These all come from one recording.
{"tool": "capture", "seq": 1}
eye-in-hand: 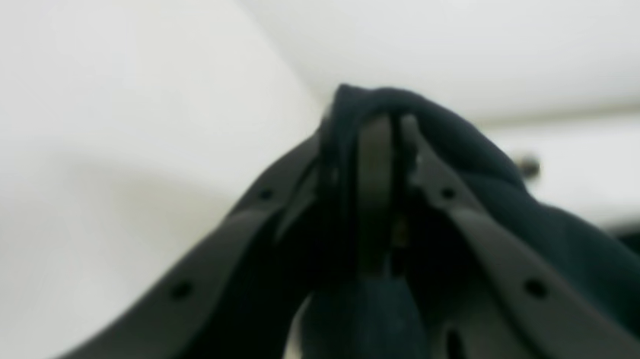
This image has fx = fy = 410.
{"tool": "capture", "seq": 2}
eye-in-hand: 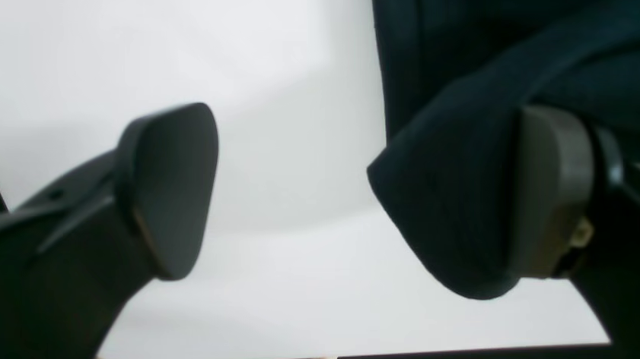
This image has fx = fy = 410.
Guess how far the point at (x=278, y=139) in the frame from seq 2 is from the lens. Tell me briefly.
227 mm.
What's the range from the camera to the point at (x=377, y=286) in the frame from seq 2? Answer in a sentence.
The camera is 237 mm from the point at (x=377, y=286) in the frame from seq 2.
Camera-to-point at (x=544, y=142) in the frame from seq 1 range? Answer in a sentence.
I'd estimate 625 mm.
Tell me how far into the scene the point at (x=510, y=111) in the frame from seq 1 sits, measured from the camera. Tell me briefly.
Estimated at 658 mm.
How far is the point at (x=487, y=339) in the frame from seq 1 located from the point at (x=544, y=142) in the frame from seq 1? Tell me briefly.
Around 658 mm, point to point.
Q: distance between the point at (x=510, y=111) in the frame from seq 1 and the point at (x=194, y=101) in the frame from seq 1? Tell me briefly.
Approximately 492 mm.
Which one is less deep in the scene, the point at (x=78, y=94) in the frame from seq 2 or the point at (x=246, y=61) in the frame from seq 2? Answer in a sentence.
The point at (x=246, y=61) in the frame from seq 2 is closer.
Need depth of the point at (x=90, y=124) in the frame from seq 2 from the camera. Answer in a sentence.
That's 271 mm.
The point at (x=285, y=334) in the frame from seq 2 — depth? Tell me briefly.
272 mm from the camera.
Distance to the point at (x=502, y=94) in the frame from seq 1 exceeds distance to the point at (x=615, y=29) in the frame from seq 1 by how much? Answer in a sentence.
The point at (x=502, y=94) in the frame from seq 1 is 147 mm farther back.
